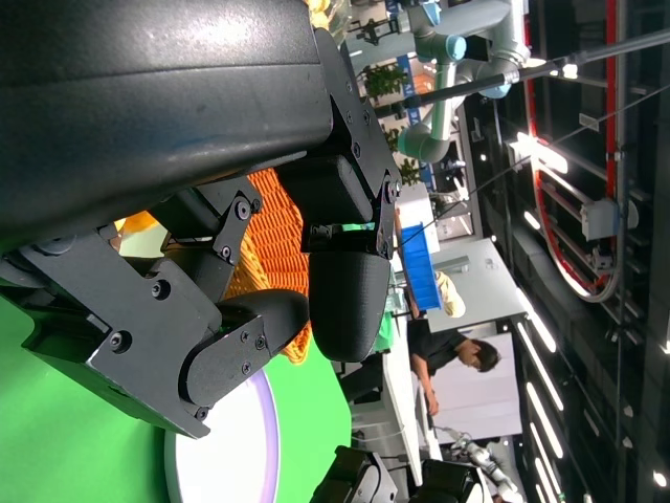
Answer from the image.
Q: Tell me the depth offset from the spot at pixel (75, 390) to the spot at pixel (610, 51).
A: 0.59 m.
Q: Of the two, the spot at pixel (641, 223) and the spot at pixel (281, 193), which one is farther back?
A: The spot at pixel (641, 223).
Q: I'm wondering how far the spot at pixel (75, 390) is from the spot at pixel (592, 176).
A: 5.46 m.
